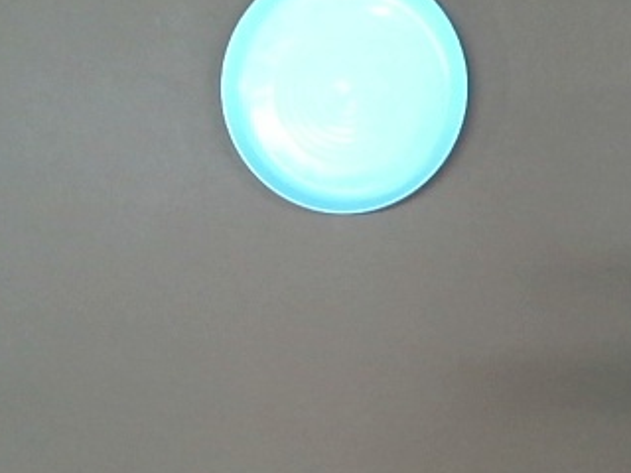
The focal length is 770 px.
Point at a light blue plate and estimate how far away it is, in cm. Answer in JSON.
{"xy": [342, 67], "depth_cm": 58.2}
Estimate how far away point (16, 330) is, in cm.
63.0
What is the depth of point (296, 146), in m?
0.591
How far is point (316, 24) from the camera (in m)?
0.578
